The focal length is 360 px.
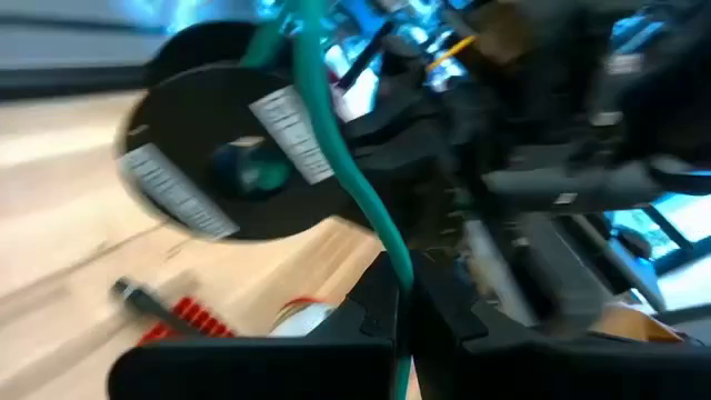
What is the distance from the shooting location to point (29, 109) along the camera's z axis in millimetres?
285

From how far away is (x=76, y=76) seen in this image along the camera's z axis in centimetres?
31.4

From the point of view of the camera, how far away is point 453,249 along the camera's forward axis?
15.2 centimetres

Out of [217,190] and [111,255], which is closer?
[217,190]

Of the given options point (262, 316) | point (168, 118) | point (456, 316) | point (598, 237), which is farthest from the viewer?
point (598, 237)

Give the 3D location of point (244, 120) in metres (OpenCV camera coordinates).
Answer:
(-0.030, -0.022, 0.094)

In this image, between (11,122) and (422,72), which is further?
(11,122)

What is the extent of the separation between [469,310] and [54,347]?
253 millimetres

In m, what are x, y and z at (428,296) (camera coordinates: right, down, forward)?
(0.014, 0.019, 0.072)

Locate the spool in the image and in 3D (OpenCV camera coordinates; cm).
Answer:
[222,145], at (-3.7, -1.6, 9.7)

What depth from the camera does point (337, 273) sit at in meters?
0.387

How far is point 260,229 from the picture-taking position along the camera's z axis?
0.398 ft

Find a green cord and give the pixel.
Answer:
[396,255]

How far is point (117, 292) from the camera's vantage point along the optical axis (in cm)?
23.7

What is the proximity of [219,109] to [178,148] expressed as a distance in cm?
1.6

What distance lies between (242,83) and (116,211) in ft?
0.826

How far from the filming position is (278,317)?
0.307m

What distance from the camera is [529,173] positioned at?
149 millimetres

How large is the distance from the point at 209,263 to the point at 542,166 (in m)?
0.262
